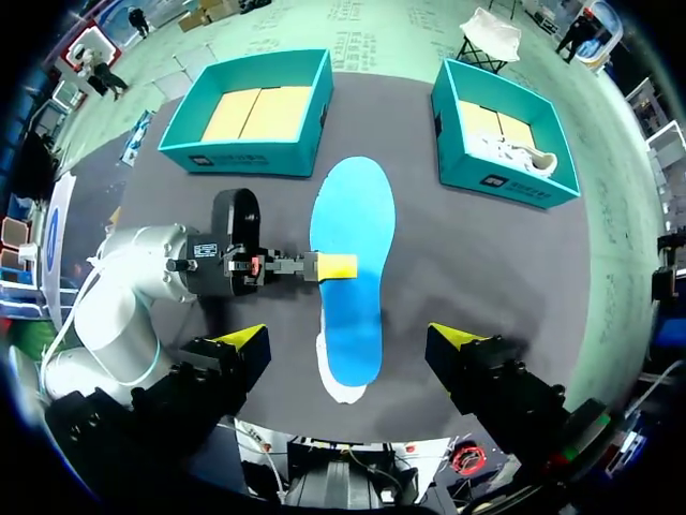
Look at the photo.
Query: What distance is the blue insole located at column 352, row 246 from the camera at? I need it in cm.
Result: About 22.6 centimetres.
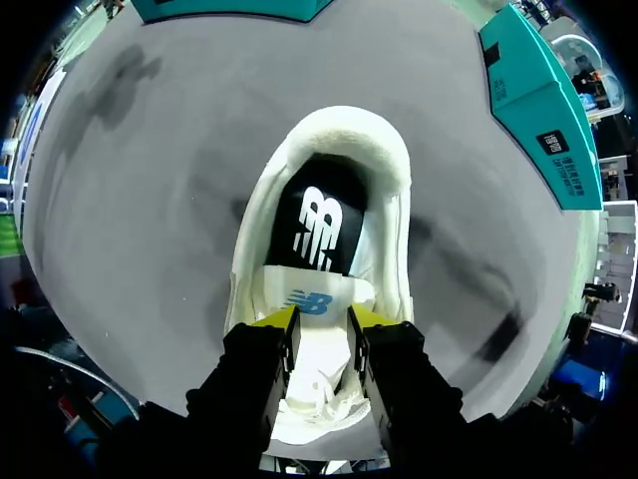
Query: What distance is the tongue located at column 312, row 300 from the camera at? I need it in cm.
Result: About 11.1 centimetres.
